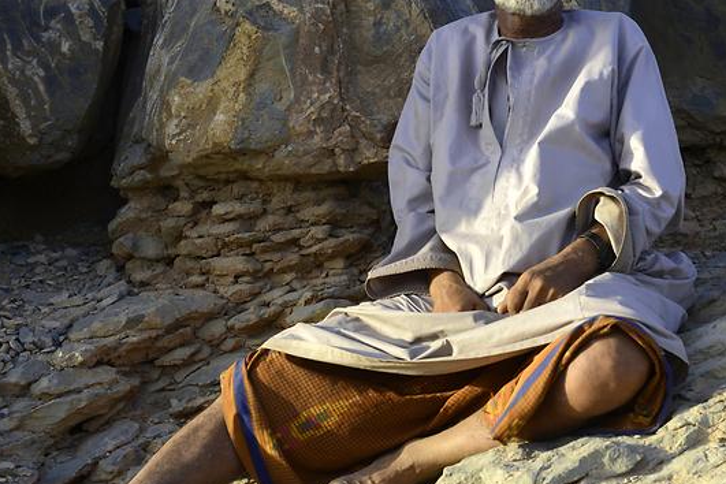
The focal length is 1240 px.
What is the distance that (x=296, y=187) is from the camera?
387 cm

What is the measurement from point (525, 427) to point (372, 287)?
76 centimetres

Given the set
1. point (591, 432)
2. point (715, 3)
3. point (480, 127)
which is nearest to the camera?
point (591, 432)

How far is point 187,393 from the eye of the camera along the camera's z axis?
361 cm

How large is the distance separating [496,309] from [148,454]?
1.06 metres

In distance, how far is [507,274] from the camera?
3.20m

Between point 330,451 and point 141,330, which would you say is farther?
point 141,330

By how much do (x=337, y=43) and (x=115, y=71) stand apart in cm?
88

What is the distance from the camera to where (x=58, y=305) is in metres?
3.80

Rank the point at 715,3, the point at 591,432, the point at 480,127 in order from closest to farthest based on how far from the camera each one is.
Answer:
the point at 591,432 < the point at 480,127 < the point at 715,3

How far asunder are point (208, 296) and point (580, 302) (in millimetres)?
1349

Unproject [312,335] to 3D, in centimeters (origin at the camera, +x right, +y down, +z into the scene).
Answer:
(-12, 23, 307)

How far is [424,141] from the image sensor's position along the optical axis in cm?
348

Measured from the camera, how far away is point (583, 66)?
3.34 m

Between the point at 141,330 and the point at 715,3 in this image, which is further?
the point at 715,3

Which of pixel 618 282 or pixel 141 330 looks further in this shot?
pixel 141 330

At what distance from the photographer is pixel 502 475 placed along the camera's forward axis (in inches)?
109

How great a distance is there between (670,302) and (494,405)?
1.88ft

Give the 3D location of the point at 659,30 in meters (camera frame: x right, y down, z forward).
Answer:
(1.09, -0.77, 4.49)

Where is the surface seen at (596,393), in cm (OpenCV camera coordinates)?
(52, 34, 275)

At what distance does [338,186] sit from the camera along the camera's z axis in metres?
3.91

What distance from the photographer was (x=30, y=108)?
3.92 m

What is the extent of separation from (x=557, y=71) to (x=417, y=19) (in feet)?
2.00
